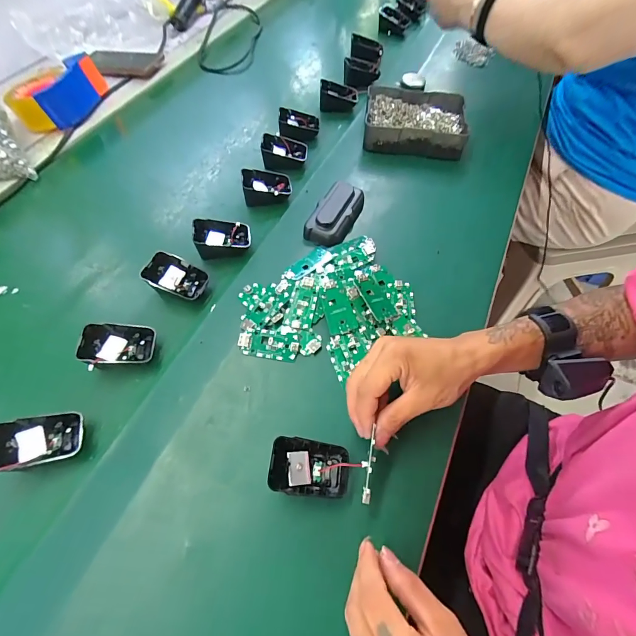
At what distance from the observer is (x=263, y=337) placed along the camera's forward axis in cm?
40.6

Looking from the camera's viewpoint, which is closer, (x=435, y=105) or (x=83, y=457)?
(x=83, y=457)

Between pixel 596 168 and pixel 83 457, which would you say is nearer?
pixel 83 457

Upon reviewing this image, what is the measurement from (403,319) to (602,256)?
701 mm

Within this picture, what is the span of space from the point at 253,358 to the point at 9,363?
0.901 ft

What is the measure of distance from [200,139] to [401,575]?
2.180ft

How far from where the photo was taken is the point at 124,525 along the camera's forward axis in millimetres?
331

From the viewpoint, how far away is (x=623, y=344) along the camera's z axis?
0.351 m

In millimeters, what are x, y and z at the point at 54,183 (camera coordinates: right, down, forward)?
(-436, -224, 620)

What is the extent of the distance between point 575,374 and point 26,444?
1.652 feet

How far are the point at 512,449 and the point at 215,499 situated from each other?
38.8 cm

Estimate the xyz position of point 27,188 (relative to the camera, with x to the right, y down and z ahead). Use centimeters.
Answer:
(-45.6, -20.6, 59.1)

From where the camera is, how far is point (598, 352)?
35.5 cm

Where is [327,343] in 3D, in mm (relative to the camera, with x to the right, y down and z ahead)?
(12, 28, 409)

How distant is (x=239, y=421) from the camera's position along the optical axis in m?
0.366

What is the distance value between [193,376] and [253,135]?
423mm

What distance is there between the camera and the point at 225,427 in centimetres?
36.2

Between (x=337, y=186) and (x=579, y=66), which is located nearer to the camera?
(x=337, y=186)

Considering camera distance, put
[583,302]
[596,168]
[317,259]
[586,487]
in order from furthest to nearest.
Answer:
[596,168] → [317,259] → [583,302] → [586,487]

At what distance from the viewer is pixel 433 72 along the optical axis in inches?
29.40

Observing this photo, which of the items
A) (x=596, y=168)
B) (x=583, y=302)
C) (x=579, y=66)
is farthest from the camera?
(x=596, y=168)

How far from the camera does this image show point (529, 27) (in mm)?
514

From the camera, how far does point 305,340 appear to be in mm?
413
